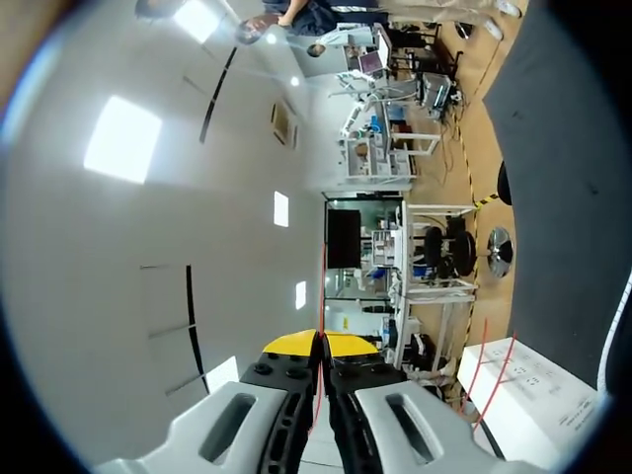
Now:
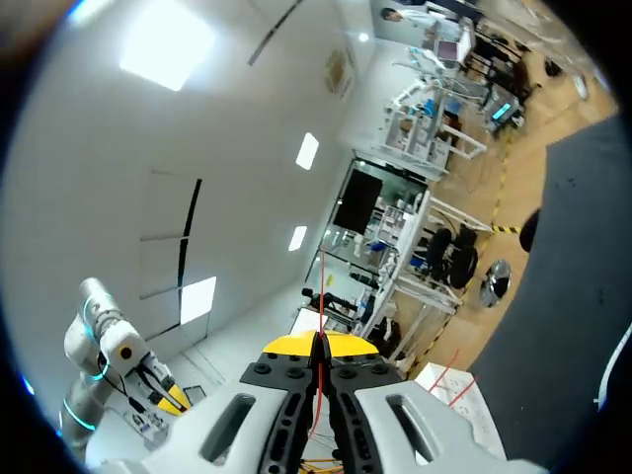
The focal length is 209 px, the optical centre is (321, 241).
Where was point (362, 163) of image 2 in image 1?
[335, 202]
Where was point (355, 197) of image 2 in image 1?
[339, 234]
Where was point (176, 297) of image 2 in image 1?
[202, 385]
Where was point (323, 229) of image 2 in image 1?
[321, 277]
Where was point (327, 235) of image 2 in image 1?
[328, 282]
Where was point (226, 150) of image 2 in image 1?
[205, 231]
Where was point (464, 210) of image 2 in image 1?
[444, 203]
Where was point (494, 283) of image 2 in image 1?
[498, 252]
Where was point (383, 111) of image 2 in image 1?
[336, 144]
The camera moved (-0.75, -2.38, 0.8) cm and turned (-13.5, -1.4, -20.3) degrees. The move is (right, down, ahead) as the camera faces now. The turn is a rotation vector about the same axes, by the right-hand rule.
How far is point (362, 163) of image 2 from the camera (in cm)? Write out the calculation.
Same point in image 1: (335, 202)
Lens distortion: small
Corrected for the turn = (335, 202) rotated by (13.5, 1.4, 20.3) degrees = (364, 158)
Disparity in y = 158 − 163 = -5 px, too small to triangulate
Estimated depth ≈ 564.0 cm
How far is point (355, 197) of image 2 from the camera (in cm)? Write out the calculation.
Same point in image 1: (339, 234)
Lens distortion: small
Corrected for the turn = (339, 234) rotated by (13.5, 1.4, 20.3) degrees = (355, 192)
Disparity in y = 192 − 197 = -5 px, too small to triangulate
Estimated depth ≈ 205.6 cm
